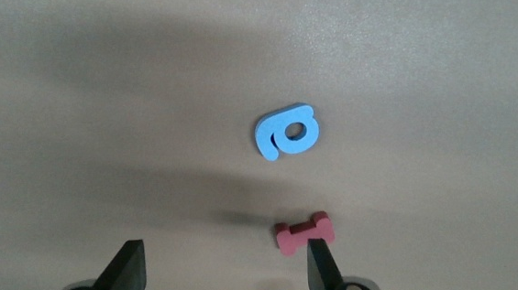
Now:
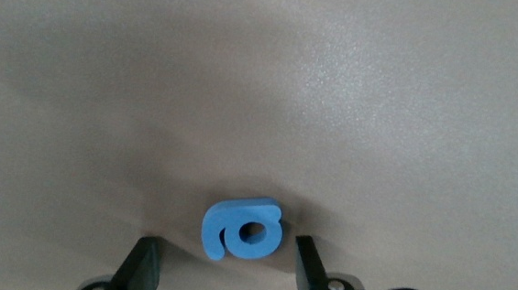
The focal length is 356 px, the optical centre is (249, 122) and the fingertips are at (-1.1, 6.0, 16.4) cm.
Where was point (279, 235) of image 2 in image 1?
[316, 128]
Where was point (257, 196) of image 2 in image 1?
[291, 103]
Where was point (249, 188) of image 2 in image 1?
[284, 100]
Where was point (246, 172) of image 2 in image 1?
[278, 88]
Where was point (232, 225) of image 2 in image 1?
[278, 129]
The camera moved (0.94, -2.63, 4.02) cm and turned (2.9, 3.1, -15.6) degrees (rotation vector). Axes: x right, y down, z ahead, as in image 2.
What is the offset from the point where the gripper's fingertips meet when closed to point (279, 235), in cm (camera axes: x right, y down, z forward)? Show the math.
Match in image 1: (316, 128)
Lens distortion: small
Without the rotation = (316, 128) rotated by (-2.9, -3.1, 15.6) degrees = (290, 161)
Disparity in y = 161 - 235 = -74 px
Pixels from centre = 161 - 122 = 39 px
Depth = (focal length · move down - pixels from centre · move ahead) / disparity = (356 · (-2.63) - 39 · 4.02) / (-74) = (-936.28 - 156.78) / (-74) = -1093.06 / (-74) = 14.8 cm
Right of the camera = (x - centre x) · depth / focal length = (279 - 249) · 14.8 / 356 = 1.2 cm
Down from the camera = (y - centre y) · depth / focal length = (235 - 122) · 14.8 / 356 = 4.7 cm
Offset = (right, down, depth) - fingertips = (1.2, 4.7, 14.8) - (-1.1, 6.0, 16.4) = (2.3, -1.3, -1.6) cm
Would the fingertips close on that exact spot? maybe
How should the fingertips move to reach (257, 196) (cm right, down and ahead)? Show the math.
Match in image 1: (291, 103)
Lens distortion: small
Without the rotation = (291, 103) rotated by (-2.9, -3.1, 15.6) degrees = (273, 130)
Disparity in y = 130 - 196 = -66 px
Pixels from centre = 130 - 122 = 8 px
Depth = (focal length · move down - pixels from centre · move ahead) / disparity = (356 · (-2.63) - 8 · 4.02) / (-66) = (-936.28 - 32.16) / (-66) = -968.44 / (-66) = 14.7 cm
Right of the camera = (x - centre x) · depth / focal length = (257 - 249) · 14.7 / 356 = 0.3 cm
Down from the camera = (y - centre y) · depth / focal length = (196 - 122) · 14.7 / 356 = 3.1 cm
Offset = (right, down, depth) - fingertips = (0.3, 3.1, 14.7) - (-1.1, 6.0, 16.4) = (1.4, -2.9, -1.7) cm
Would the fingertips close on that exact spot? no
